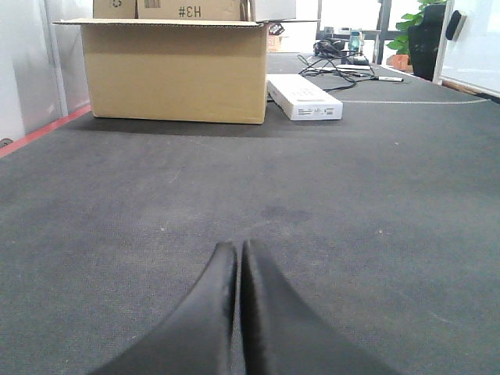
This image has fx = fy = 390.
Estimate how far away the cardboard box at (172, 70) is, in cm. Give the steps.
Physical size ≈ 44.9 cm
Edges: (86, 69), (265, 72)
Size in the image = √((265 − 86)² + (72 − 69)²) = 179 px
Depth = focal length × physical size / size in the image = 390 × 44.9 / 179 = 97.8 cm
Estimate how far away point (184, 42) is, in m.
0.930
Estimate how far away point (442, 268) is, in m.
0.421
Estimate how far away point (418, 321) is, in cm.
34.7
